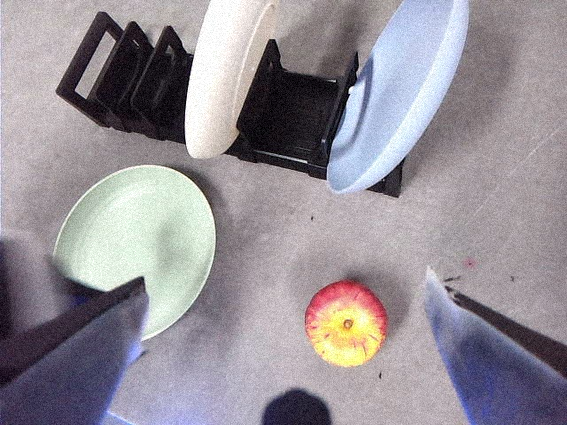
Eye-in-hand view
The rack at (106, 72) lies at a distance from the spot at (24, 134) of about 0.19 m.
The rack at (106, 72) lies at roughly 0.47 m from the camera.
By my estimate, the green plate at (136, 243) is 0.46 m from the camera.
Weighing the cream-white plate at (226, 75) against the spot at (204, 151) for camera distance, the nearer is the cream-white plate at (226, 75).
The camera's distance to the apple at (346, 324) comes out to 0.33 m.
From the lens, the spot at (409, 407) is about 0.35 m away.
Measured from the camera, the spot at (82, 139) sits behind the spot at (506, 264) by 0.16 m.
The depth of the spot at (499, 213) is 0.38 m.
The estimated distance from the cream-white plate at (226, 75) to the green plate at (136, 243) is 0.25 m.
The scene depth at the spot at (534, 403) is 0.08 m.
